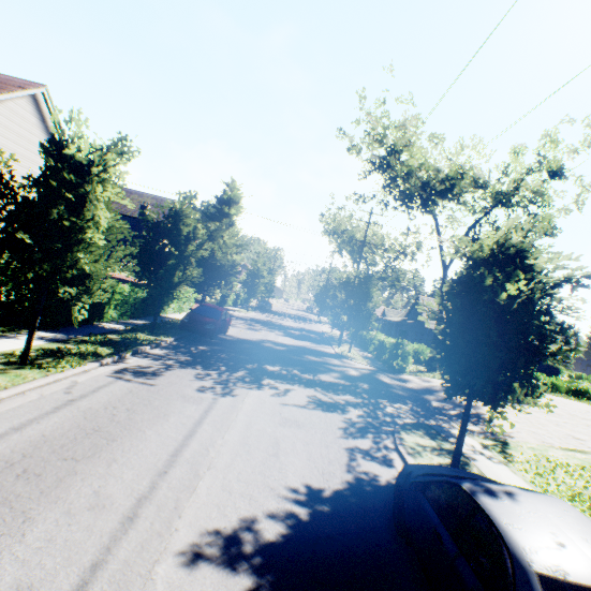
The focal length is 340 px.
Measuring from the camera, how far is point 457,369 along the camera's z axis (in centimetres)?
835

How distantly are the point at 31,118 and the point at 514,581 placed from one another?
30939 mm

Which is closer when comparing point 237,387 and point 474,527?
point 474,527

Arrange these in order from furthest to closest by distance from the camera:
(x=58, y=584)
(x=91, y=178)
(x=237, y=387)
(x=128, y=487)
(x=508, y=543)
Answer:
(x=237, y=387), (x=91, y=178), (x=128, y=487), (x=58, y=584), (x=508, y=543)

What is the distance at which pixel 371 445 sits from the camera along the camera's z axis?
918 centimetres

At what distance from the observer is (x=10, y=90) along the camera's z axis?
20.7m

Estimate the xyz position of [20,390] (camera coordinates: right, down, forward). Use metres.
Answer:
(-5.79, 2.01, 7.59)

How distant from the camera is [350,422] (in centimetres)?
1058

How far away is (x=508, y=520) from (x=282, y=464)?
4385 millimetres

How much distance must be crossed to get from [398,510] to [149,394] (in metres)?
6.55

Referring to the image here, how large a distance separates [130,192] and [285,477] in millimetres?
52700

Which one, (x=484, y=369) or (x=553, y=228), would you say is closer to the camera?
(x=484, y=369)

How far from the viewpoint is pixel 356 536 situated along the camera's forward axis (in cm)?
537

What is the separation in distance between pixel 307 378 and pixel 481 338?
893 centimetres

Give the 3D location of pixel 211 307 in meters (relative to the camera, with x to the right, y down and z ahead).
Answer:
(-4.80, 0.67, 20.13)

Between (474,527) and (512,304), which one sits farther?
(512,304)

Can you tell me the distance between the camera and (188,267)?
54.0ft

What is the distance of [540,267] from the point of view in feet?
25.0

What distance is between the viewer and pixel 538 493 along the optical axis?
4328 mm

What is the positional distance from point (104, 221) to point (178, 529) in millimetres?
7663

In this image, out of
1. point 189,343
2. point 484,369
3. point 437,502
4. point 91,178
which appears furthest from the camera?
point 189,343

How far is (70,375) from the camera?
9157 mm

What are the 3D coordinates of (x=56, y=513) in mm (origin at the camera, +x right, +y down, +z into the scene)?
(-3001, 2739, 4545)
